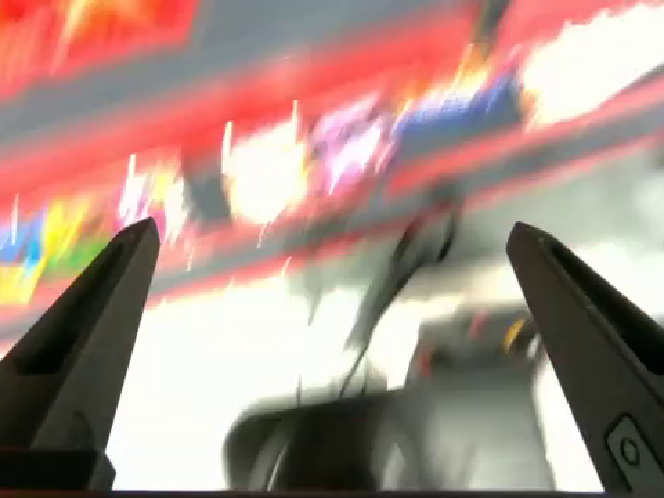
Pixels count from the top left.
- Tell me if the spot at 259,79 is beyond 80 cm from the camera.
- no
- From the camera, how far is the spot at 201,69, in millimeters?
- 627 mm
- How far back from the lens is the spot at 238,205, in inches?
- 25.5 in
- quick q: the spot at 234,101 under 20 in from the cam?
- no
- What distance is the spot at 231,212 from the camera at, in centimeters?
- 64.9 cm
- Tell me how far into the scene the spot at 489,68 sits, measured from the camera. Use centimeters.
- 64.3 cm
